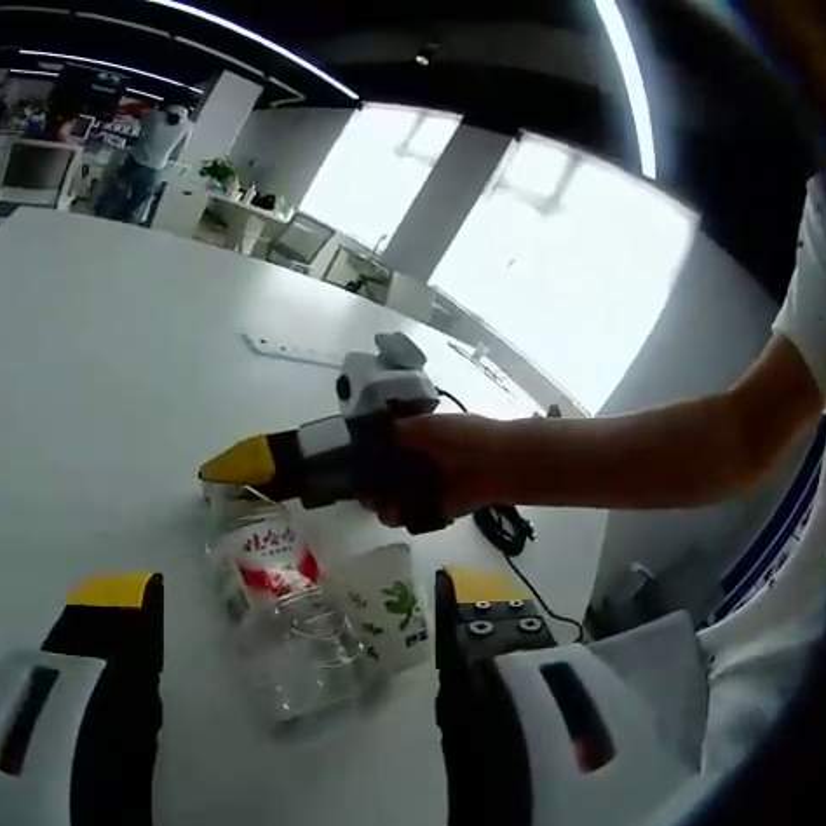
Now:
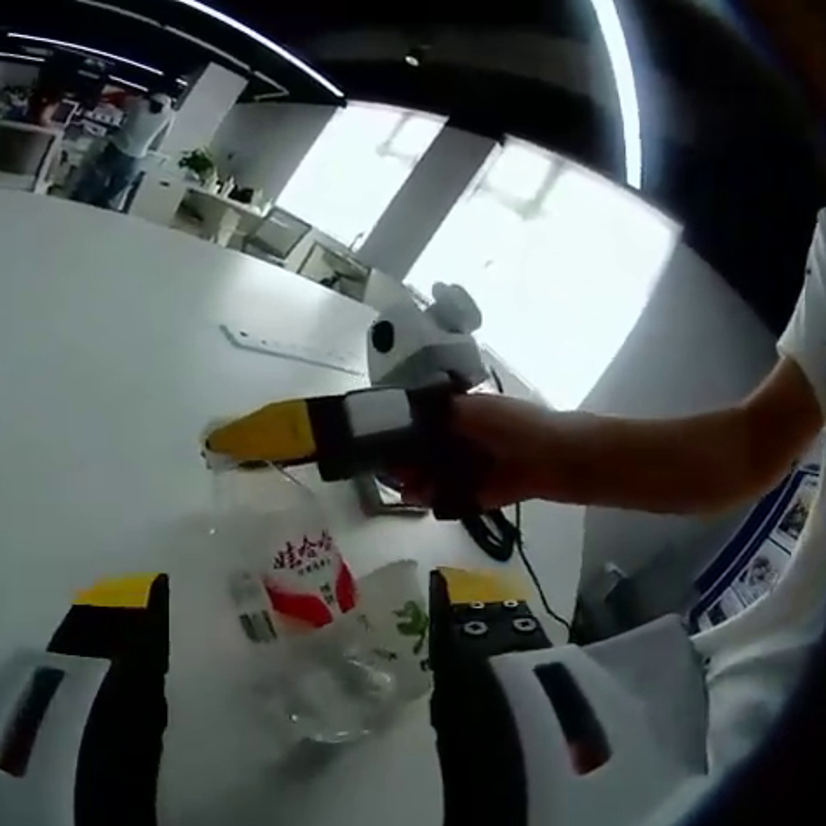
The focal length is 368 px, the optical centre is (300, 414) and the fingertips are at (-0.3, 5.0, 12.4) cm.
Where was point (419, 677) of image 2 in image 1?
[403, 652]
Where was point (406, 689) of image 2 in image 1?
[391, 664]
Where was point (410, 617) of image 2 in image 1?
[397, 597]
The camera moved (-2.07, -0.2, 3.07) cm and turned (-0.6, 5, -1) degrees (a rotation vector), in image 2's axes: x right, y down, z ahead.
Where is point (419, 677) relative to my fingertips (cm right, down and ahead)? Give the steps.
Same point in image 1: (403, 652)
Lens distortion: too large to triangulate
Depth ≈ 15.6 cm
Right of the camera ≈ 6.5 cm
Down from the camera ≈ 14.4 cm
From the fingertips = (right, down, depth) - fingertips = (6.5, 14.4, 15.6) - (-0.3, 5.0, 12.4) = (6.8, 9.4, 3.2) cm
Would closing now pinch that exact spot? no
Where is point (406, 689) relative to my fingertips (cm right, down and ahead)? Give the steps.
Same point in image 1: (391, 664)
Lens distortion: too large to triangulate
Depth ≈ 15.4 cm
Right of the camera ≈ 5.9 cm
Down from the camera ≈ 15.1 cm
From the fingertips = (right, down, depth) - fingertips = (5.9, 15.1, 15.4) - (-0.3, 5.0, 12.4) = (6.2, 10.1, 3.0) cm
Would closing now pinch that exact spot? no
